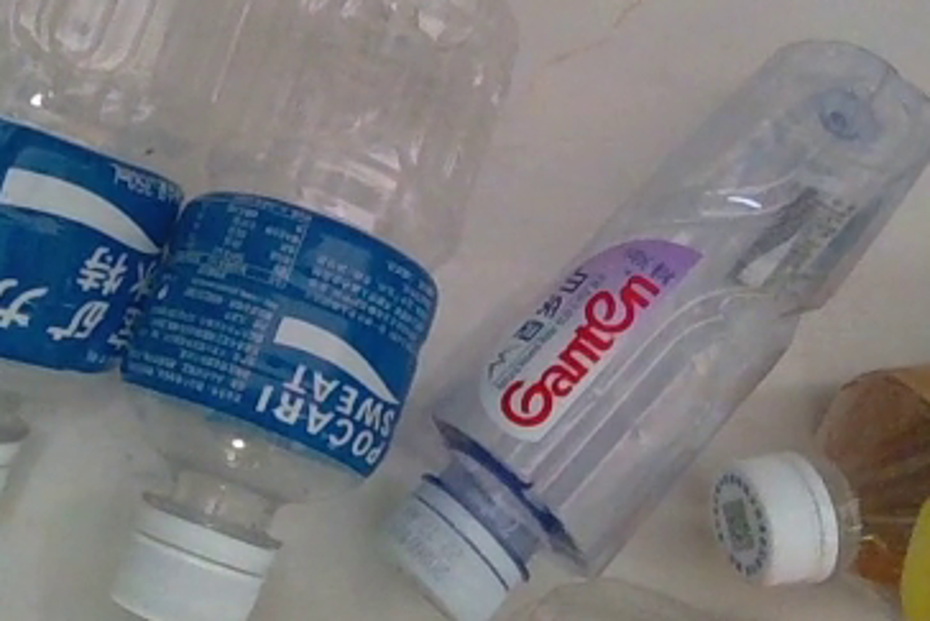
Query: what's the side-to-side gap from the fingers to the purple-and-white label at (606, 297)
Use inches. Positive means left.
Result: -1.9
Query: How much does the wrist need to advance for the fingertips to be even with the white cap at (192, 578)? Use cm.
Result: 7.9
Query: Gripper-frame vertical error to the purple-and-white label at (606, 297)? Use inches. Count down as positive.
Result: +2.2
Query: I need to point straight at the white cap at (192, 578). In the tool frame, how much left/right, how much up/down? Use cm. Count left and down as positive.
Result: (+4.2, +9.1)
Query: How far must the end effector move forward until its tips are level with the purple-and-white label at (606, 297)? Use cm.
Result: 12.9
